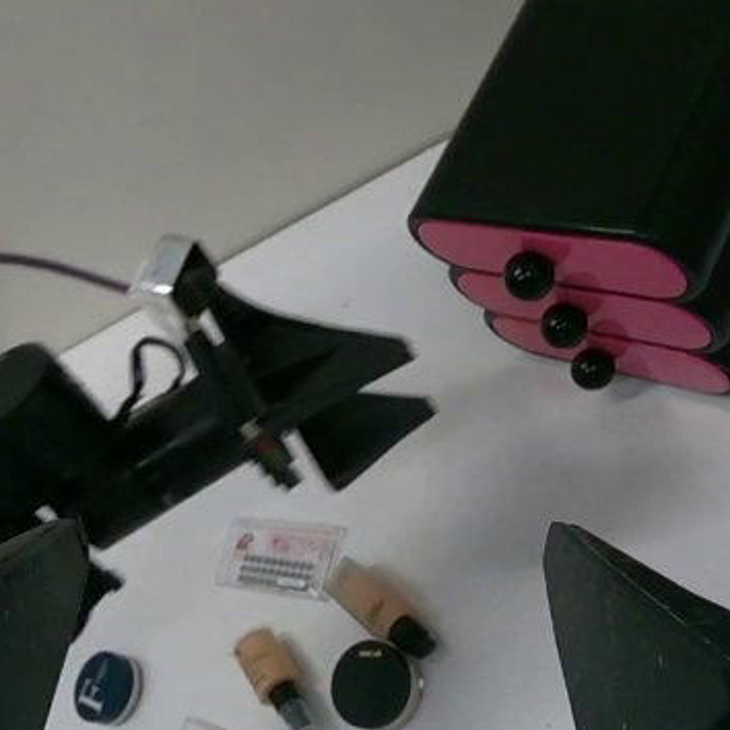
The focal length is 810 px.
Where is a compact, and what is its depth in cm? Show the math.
Location: (376, 681)
Edge pixels: (333, 672), (419, 701)
Size in the image = √((419 − 333)² + (701 − 672)²) = 91 px
Physical size ≈ 6.7 cm
Distance = focal length × physical size / size in the image = 810 × 6.7 / 91 = 59.6 cm
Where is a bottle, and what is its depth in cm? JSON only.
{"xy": [372, 601], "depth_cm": 59.3}
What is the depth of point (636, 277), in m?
0.443
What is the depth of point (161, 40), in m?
0.695
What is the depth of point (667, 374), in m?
0.540
